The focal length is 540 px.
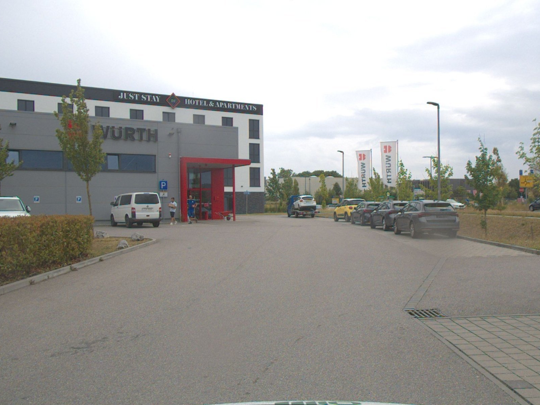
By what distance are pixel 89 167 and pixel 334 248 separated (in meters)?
10.3

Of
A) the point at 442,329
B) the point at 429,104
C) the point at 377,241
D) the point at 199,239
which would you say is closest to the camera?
the point at 442,329

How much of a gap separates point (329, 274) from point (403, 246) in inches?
273

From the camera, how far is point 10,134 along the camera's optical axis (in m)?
33.5

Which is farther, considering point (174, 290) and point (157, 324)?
point (174, 290)

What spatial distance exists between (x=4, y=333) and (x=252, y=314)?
2.97 m

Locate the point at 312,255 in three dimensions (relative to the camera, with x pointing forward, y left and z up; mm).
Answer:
(14897, -1151, -1396)

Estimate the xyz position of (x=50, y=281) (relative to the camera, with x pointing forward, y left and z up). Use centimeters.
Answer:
(1072, 425, -146)

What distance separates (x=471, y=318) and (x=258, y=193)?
69.2 metres

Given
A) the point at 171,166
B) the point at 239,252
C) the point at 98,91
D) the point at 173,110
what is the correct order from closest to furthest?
the point at 239,252
the point at 171,166
the point at 98,91
the point at 173,110

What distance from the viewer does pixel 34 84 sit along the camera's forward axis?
202ft

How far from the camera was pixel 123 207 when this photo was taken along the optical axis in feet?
108

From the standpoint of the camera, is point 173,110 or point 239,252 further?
point 173,110

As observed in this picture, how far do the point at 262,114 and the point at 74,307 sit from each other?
228 feet

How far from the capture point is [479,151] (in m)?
30.9

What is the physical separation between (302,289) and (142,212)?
2369 centimetres

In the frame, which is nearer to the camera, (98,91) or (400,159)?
(400,159)

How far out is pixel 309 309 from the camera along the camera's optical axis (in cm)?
770

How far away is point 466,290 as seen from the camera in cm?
896

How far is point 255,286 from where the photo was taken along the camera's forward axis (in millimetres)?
9847

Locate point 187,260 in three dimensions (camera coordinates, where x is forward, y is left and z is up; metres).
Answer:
(14.16, 2.13, -1.43)

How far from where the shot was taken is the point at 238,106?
245 ft

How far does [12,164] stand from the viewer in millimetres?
30301
